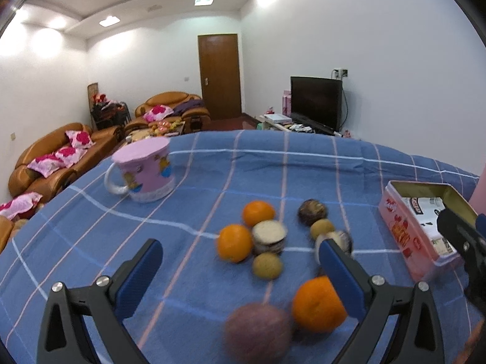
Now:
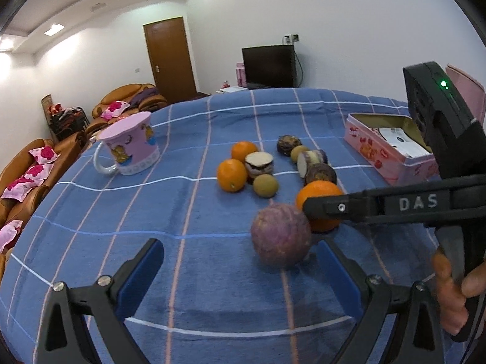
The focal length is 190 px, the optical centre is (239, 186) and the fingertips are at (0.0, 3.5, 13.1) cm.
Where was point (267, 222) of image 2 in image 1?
[237, 324]
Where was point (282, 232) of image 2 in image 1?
[249, 341]
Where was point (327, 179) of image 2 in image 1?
[332, 284]
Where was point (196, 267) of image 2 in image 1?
[165, 336]
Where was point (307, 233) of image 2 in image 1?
[280, 343]
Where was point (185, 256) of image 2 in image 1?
[159, 320]
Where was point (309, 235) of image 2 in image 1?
[284, 344]
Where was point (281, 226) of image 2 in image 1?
[250, 334]
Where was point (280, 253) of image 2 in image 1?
[243, 357]
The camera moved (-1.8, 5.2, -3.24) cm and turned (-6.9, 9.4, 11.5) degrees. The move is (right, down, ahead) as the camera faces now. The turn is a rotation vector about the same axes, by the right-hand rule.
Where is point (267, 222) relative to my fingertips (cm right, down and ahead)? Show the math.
In image 1: (237, 324)
Lens distortion: too large to triangulate
Depth by eye ≈ 12.7 cm
Right of the camera = (x − centre x) × depth / focal length = (267 − 239) × 12.7 / 190 = 1.9 cm
Down from the camera = (y − centre y) × depth / focal length = (222 − 186) × 12.7 / 190 = 2.4 cm
From the fingertips = (right, down, depth) − fingertips = (1.9, 2.4, 12.7) − (0.0, 3.5, 13.1) = (1.9, -1.1, -0.4) cm
Between the fingers? maybe
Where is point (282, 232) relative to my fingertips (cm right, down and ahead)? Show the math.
In image 1: (249, 341)
Lens distortion: too large to triangulate
Depth by eye ≈ 12.1 cm
Right of the camera ≈ 2.9 cm
Down from the camera ≈ 3.1 cm
From the fingertips = (right, down, depth) − fingertips = (2.9, 3.1, 12.1) − (0.0, 3.5, 13.1) = (2.9, -0.4, -1.0) cm
Between the fingers? maybe
